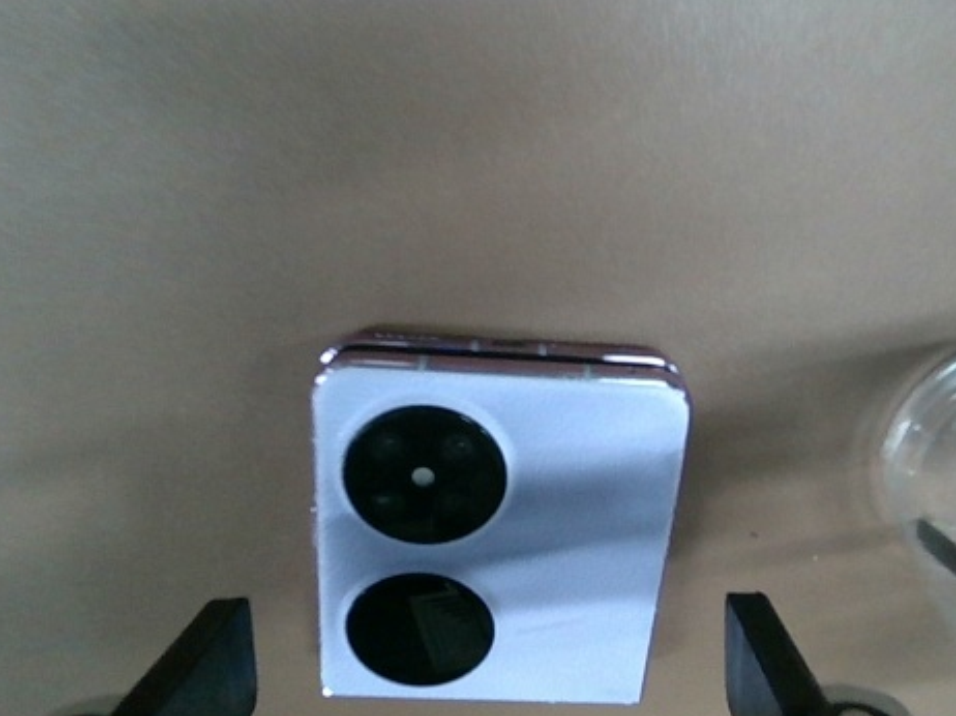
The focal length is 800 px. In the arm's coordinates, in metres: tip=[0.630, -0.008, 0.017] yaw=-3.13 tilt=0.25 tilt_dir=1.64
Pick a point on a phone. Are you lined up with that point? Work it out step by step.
Phone: pixel (499, 474)
Going straight down, the gripper lands at: (491, 578)
Error right in the image ≈ 0.002 m
Error up in the image ≈ 0.027 m
Image right, in the arm's axes = (cos(yaw), sin(yaw)) = (cos(-3.13), sin(-3.13)) = (-1.000, -0.012)
Image up, in the arm's axes = (-sin(yaw), cos(yaw)) = (0.012, -1.000)
Move = error right × image right + error up × image up = 0.002 × (-1.000, -0.012) + 0.027 × (0.012, -1.000) = (-0.002, -0.027) m
Goal = tip + move = (0.630, -0.008) + (-0.002, -0.027) = (0.628, -0.035) m
Distance to move = √((-0.002)² + (-0.027)²) = 0.027 m
Lined up (within 0.02 m)? 0.027 ≥ 0.02, so no
